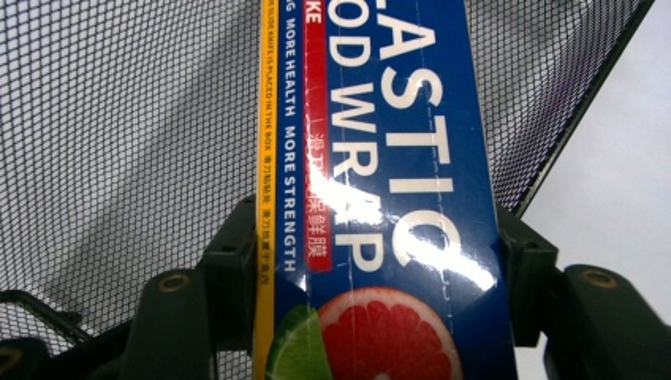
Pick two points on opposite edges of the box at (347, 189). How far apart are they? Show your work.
Real span ≈ 5.0 cm
Opposite edges: (258, 189), (489, 189)
Span in the image = 489 - 258 = 231 px
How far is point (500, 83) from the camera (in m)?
0.186
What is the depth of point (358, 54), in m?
0.081
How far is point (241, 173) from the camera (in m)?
0.188
